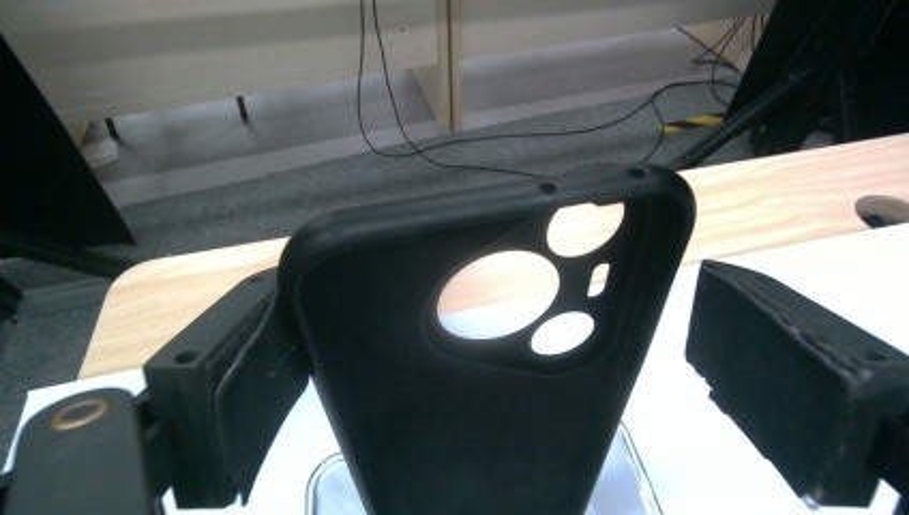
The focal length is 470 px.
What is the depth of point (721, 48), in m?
1.808
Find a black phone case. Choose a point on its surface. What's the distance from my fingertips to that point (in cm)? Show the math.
Where the fingertips would meet: at (494, 288), depth ≈ 11.4 cm
Black phone case: at (474, 423), depth ≈ 10.3 cm
Forward = object depth − fingertip depth = 10.3 − 11.4 = -1.1 cm
Right of the fingertips ≈ -0.5 cm
Down from the fingertips ≈ 3.0 cm
Distance = √(forward² + right² + down²) = √((-1.1)² + (-0.5)² + 3.0²) = 3.2 cm
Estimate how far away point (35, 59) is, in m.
1.040
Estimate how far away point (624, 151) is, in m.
1.543
